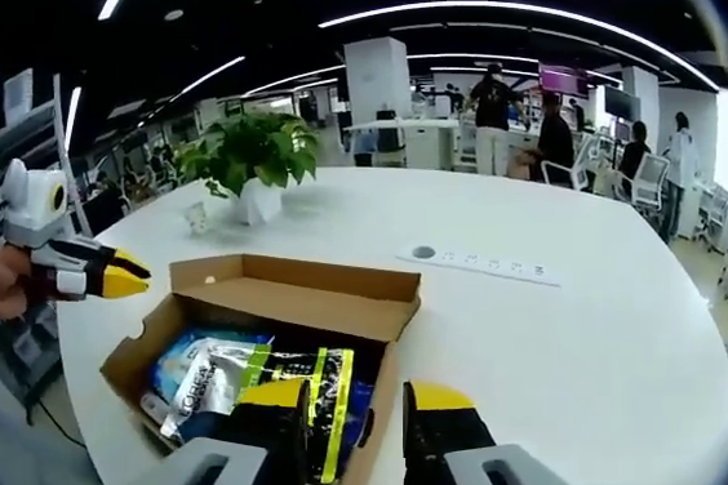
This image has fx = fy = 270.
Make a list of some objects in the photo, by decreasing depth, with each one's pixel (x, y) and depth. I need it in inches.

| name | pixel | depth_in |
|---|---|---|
| green potted plant | [252, 158] | 22.2 |
| white power strip | [457, 259] | 17.6 |
| blue plastic package | [168, 373] | 9.7 |
| black yellow snack bag | [328, 372] | 8.1 |
| blue plastic package | [360, 392] | 7.7 |

